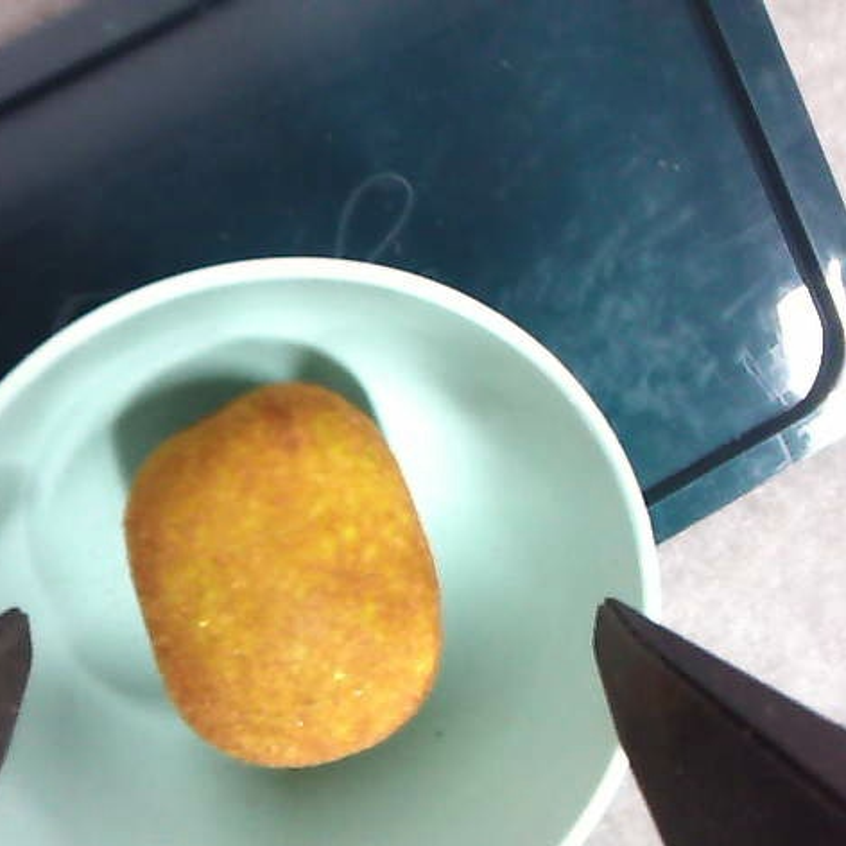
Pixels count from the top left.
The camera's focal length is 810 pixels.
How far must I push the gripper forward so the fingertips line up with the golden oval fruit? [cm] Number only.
1.9
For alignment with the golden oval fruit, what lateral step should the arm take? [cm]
left by 0.7
